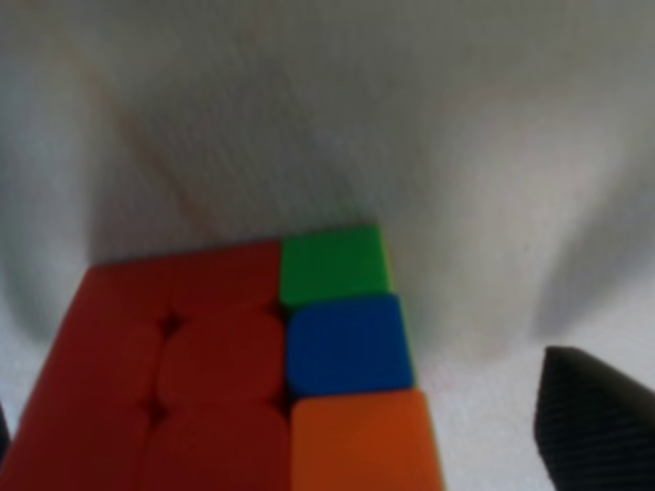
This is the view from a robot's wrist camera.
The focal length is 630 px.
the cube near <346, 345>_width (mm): 18
